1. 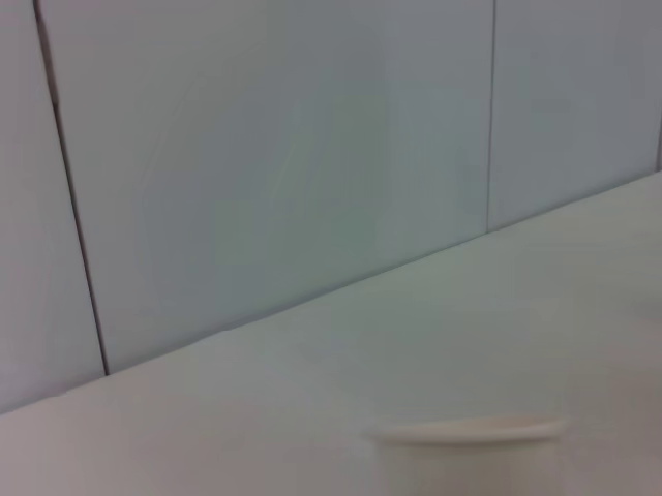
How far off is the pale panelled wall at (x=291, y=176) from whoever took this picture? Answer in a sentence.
Seen from the camera, the pale panelled wall at (x=291, y=176) lies at a depth of 48.1 centimetres.
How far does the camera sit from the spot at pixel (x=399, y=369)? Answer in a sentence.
The depth of the spot at pixel (x=399, y=369) is 40.4 centimetres.
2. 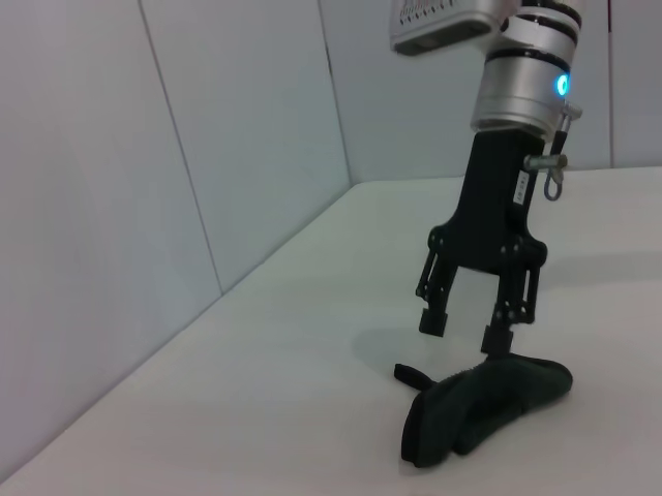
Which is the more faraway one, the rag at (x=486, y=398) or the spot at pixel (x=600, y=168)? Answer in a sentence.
Of the rag at (x=486, y=398) and the spot at pixel (x=600, y=168), the one farther from the camera is the spot at pixel (x=600, y=168).
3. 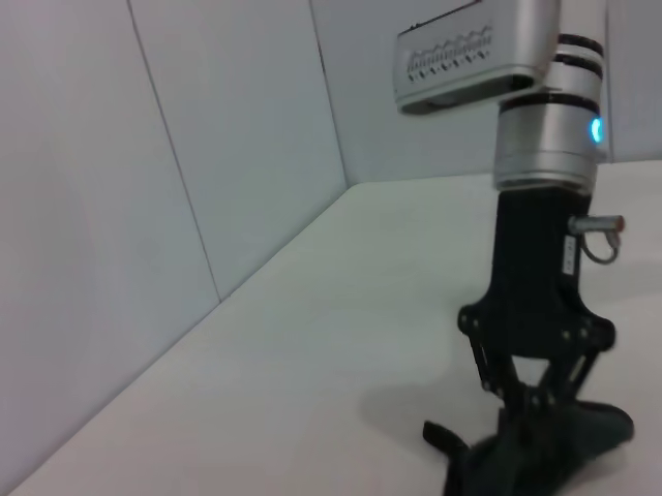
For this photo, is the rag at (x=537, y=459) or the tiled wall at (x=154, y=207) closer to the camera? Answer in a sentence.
For the rag at (x=537, y=459) versus the tiled wall at (x=154, y=207), closer to the camera is the rag.
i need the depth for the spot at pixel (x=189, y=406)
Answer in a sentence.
The depth of the spot at pixel (x=189, y=406) is 54.1 centimetres.
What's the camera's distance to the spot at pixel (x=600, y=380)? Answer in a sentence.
Measured from the camera, the spot at pixel (x=600, y=380) is 46.7 centimetres away.
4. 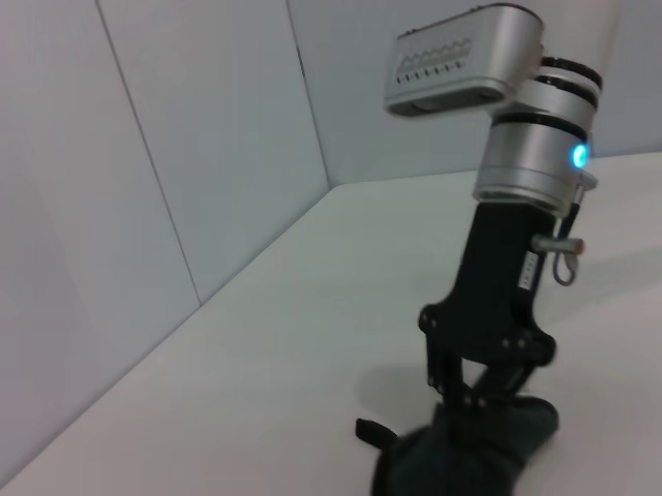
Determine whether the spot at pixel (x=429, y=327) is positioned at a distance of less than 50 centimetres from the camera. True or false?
True
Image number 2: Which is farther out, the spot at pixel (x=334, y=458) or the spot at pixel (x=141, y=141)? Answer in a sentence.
Of the two, the spot at pixel (x=334, y=458) and the spot at pixel (x=141, y=141), the farther is the spot at pixel (x=141, y=141).
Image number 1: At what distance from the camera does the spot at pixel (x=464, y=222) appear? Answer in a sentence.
The camera is separated from the spot at pixel (x=464, y=222) by 63.2 centimetres.
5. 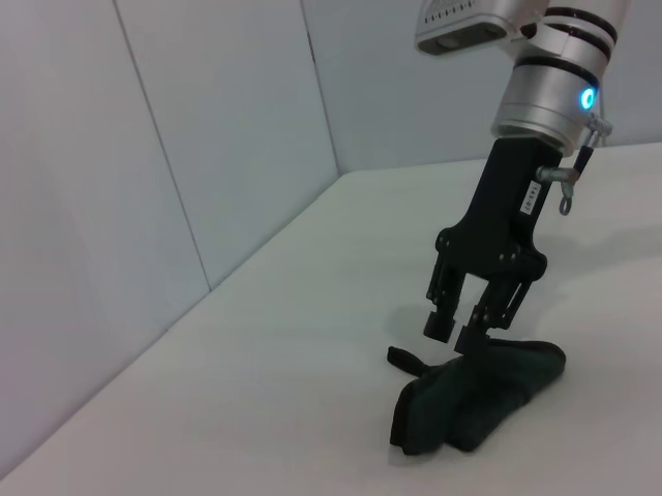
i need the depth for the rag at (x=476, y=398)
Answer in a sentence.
Relative to the camera, the rag at (x=476, y=398) sits at a depth of 41.4 centimetres.
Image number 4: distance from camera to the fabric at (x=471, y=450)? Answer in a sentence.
The fabric at (x=471, y=450) lies at roughly 33.8 centimetres from the camera.
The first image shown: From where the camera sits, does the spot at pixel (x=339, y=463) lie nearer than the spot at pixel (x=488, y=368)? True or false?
True
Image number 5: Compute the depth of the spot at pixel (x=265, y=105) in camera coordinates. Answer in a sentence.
From the lens, the spot at pixel (x=265, y=105) is about 82.4 centimetres away.
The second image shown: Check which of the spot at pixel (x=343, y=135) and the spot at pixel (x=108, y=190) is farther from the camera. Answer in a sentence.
Depth comparison of the spot at pixel (x=343, y=135) and the spot at pixel (x=108, y=190): the farther is the spot at pixel (x=343, y=135).
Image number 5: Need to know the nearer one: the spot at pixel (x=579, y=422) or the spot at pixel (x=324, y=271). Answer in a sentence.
Between the spot at pixel (x=579, y=422) and the spot at pixel (x=324, y=271), the one closer to the camera is the spot at pixel (x=579, y=422).
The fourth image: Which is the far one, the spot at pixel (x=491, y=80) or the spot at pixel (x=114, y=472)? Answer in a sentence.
Given the spot at pixel (x=491, y=80) and the spot at pixel (x=114, y=472), the farther one from the lens is the spot at pixel (x=114, y=472).
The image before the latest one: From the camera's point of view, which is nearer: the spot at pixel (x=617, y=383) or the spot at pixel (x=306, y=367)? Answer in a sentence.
Between the spot at pixel (x=306, y=367) and the spot at pixel (x=617, y=383), the nearer to the camera turns out to be the spot at pixel (x=617, y=383).
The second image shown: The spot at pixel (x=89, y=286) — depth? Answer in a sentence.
The scene depth at the spot at pixel (x=89, y=286) is 56.8 centimetres.
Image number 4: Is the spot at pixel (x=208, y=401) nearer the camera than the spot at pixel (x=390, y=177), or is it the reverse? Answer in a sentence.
Looking at the spot at pixel (x=208, y=401) and the spot at pixel (x=390, y=177), what sits nearer the lens is the spot at pixel (x=208, y=401).
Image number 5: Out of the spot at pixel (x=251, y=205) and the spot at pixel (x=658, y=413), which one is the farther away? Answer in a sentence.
As for the spot at pixel (x=251, y=205) and the spot at pixel (x=658, y=413), the farther away is the spot at pixel (x=251, y=205).
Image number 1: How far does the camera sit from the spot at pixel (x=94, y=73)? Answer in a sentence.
Along the camera's viewing axis, the spot at pixel (x=94, y=73) is 37.4 centimetres out.
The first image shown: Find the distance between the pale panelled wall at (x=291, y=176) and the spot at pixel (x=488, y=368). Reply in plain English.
Straight-line distance, the pale panelled wall at (x=291, y=176) to the spot at pixel (x=488, y=368): 20.2 centimetres.
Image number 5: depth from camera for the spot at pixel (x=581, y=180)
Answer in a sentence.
From where the picture was taken, the spot at pixel (x=581, y=180) is about 78.9 centimetres away.
